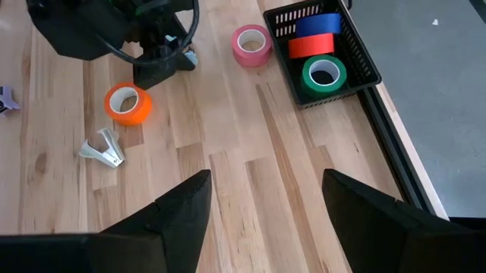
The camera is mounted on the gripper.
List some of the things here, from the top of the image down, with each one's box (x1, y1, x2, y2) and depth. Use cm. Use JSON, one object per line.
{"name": "black plastic basket", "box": [264, 0, 381, 108], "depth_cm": 33.0}
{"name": "blue tape roll", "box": [296, 13, 341, 38], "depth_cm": 32.4}
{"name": "pink tape roll", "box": [232, 24, 272, 67], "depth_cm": 38.0}
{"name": "orange tape roll", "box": [289, 33, 334, 58], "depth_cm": 32.2}
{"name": "green tape roll", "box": [301, 55, 347, 98], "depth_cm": 34.7}
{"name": "white staple remover", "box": [79, 127, 125, 168], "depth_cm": 33.8}

